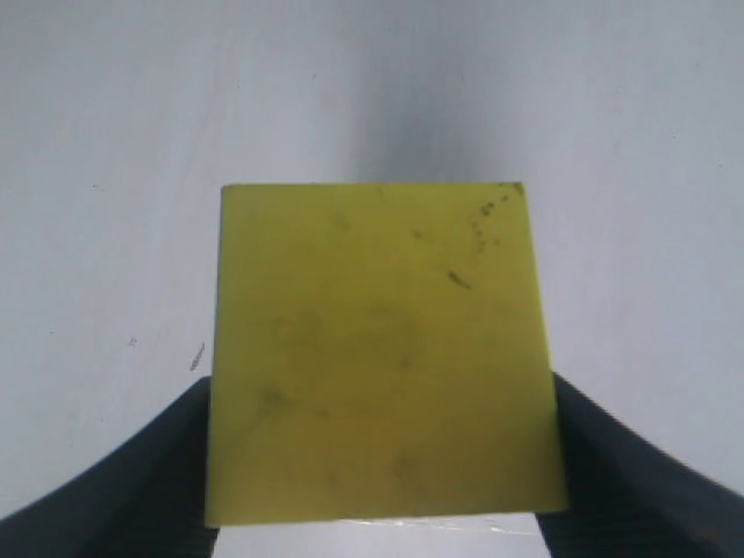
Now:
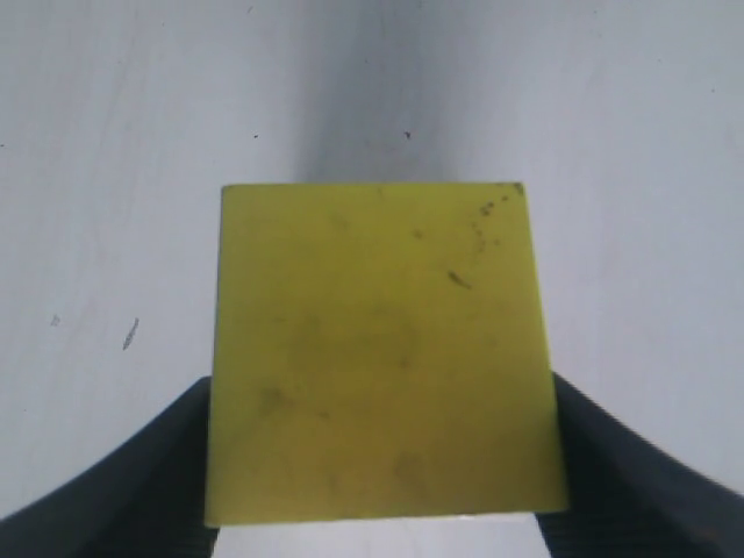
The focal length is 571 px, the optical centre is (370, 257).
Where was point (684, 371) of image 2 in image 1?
[686, 419]
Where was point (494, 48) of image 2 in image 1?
[525, 121]
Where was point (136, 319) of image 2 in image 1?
[204, 345]
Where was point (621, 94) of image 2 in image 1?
[637, 167]
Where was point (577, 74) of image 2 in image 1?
[598, 148]
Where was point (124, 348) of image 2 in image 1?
[192, 368]
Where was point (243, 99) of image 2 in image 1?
[304, 156]
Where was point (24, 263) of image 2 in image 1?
[109, 291]
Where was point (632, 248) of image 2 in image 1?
[644, 305]
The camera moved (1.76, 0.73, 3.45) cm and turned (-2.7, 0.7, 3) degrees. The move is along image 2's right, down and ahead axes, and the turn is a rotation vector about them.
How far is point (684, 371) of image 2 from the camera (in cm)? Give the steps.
Same point in image 1: (686, 419)
Lens distortion: small
Corrected for the turn = (686, 419) rotated by (2.7, -0.7, -3) degrees = (681, 373)
Disparity in x = 681 − 684 = -3 px, too small to triangulate
Depth by eye ≈ 24.7 cm
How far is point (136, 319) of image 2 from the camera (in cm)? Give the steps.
Same point in image 1: (204, 345)
Lens distortion: small
Corrected for the turn = (204, 345) rotated by (2.7, -0.7, -3) degrees = (202, 327)
Disparity in x = 202 − 136 = 66 px
Pixels from centre = 202 − 370 = -168 px
Depth = (focal length × move right − pixels from centre × move ahead) ÷ disparity = (571 × 1.76 − (-168) × 3.45) ÷ 66 = (1004.96 − (-579.6)) ÷ 66 = 1584.56 ÷ 66 = 24.0 cm
